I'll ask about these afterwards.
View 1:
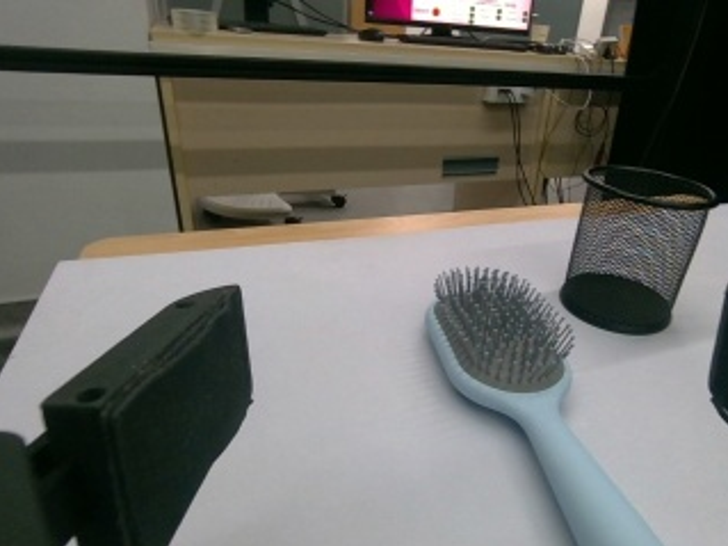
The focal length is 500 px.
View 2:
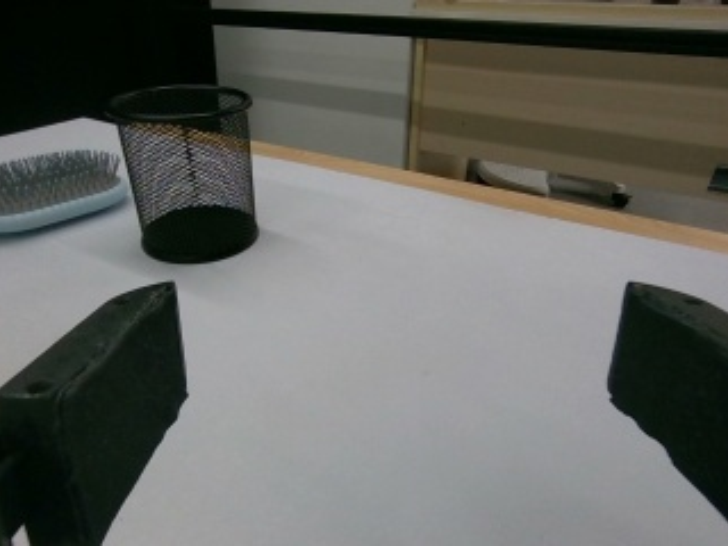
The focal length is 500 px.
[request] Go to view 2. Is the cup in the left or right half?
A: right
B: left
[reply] B: left
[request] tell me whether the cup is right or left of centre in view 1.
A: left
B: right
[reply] B: right
